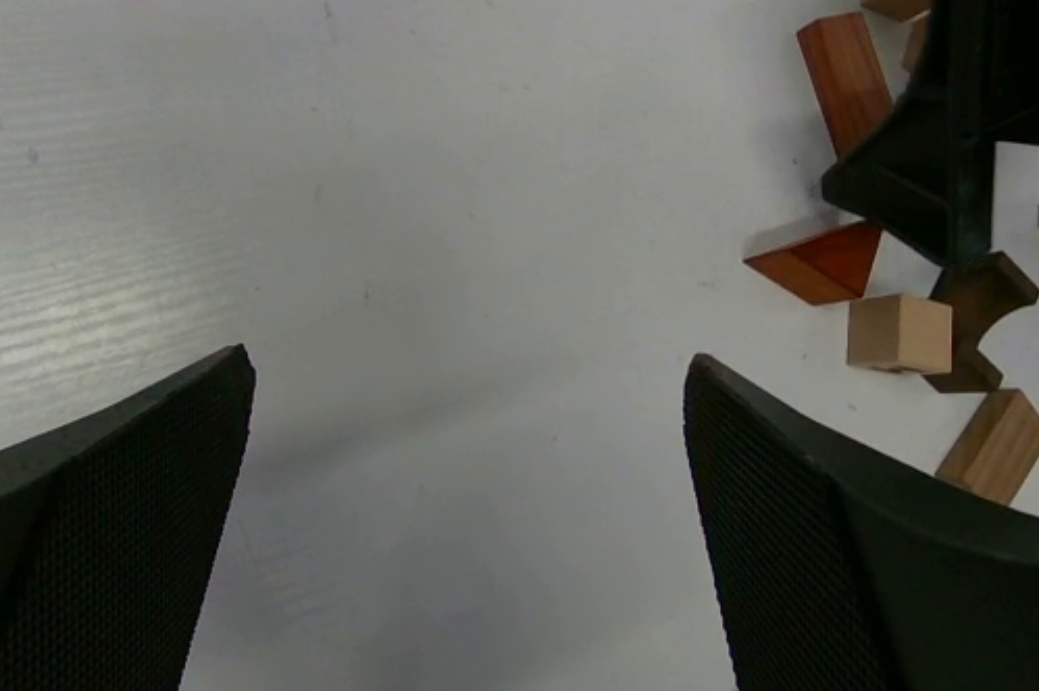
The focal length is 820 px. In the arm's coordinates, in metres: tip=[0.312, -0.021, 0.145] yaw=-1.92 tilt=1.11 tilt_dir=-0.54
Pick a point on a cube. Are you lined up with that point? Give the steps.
Cube: at (898, 331)
Spot straight below the gripper: (337, 394)
Error right in the picture ≈ 0.228 m
Error up in the picture ≈ 0.030 m
Picture right, in the arm's axes = (cos(yaw), sin(yaw)) = (cos(-1.92), sin(-1.92)) = (-0.342, -0.940)
Picture up, in the arm's axes = (-sin(yaw), cos(yaw)) = (0.940, -0.342)
Move = error right · picture right + error up · picture up = 0.228 · (-0.342, -0.940) + 0.030 · (0.940, -0.342) = (-0.050, -0.225) m
Goal = tip + move = (0.312, -0.021) + (-0.050, -0.225) = (0.262, -0.246) m
Length of the move = √((-0.050)² + (-0.225)²) = 0.230 m
Lined up (within 0.02 m)? 0.230 ≥ 0.02, so no
